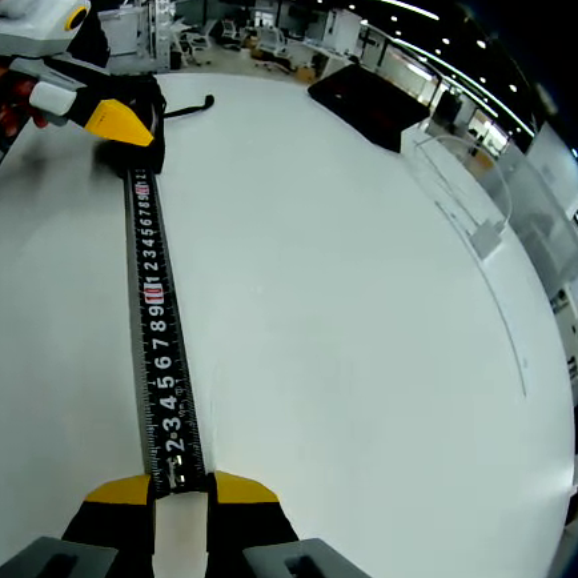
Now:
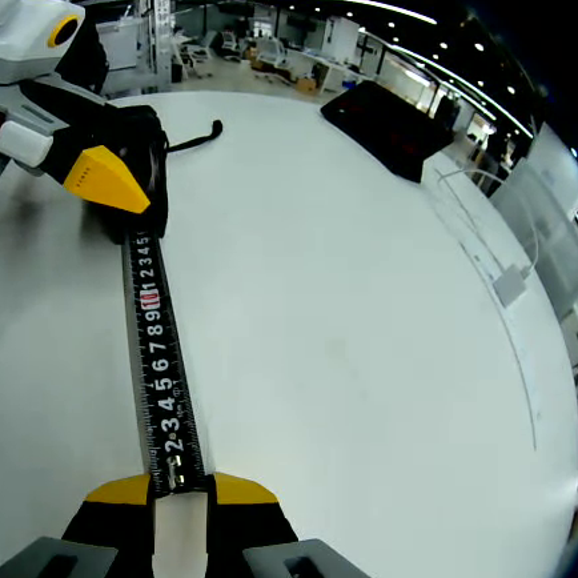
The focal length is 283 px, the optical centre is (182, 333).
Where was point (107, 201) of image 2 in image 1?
[119, 138]
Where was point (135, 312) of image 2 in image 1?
[135, 223]
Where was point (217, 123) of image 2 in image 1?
[210, 97]
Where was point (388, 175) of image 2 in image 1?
[369, 146]
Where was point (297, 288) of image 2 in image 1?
[273, 214]
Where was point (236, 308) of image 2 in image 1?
[220, 225]
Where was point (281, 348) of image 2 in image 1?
[258, 254]
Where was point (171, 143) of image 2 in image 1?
[167, 108]
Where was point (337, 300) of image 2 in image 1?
[309, 225]
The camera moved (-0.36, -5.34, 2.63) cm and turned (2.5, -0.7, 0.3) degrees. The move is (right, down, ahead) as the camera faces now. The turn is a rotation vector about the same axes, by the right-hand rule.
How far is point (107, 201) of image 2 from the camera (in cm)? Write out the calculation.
Same point in image 1: (119, 138)
Lens distortion: too large to triangulate
Depth by eye: about 14.5 cm
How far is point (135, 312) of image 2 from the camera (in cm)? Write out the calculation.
Same point in image 1: (135, 223)
Lens distortion: too large to triangulate
Depth by eye: about 15.2 cm
